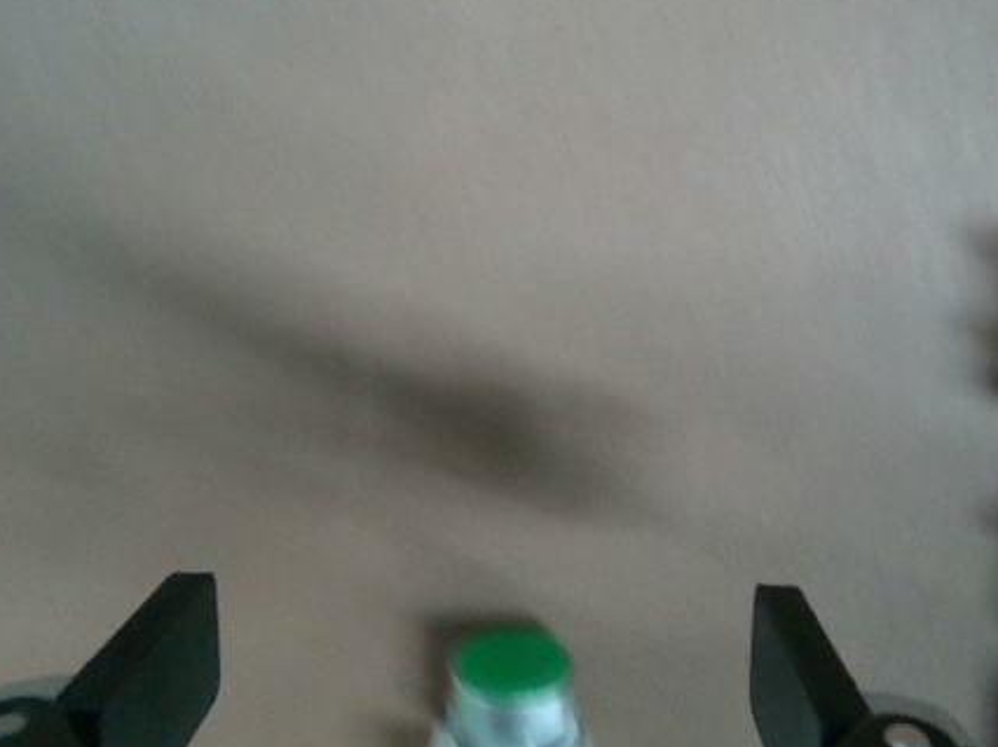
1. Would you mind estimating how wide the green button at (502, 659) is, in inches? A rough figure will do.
1 inch
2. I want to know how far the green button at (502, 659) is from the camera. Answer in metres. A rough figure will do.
0.20 metres
